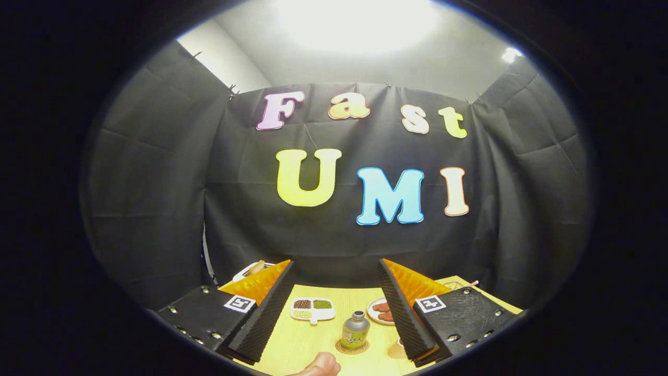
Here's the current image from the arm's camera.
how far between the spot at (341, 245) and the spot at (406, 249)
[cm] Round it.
About 31 centimeters
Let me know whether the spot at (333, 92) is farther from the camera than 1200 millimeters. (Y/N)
N
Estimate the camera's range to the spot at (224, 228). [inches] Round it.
About 28 inches
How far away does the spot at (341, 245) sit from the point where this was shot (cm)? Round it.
About 71 centimeters
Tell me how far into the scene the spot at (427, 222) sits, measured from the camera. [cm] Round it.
About 73 centimeters
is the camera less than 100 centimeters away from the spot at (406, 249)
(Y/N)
Y
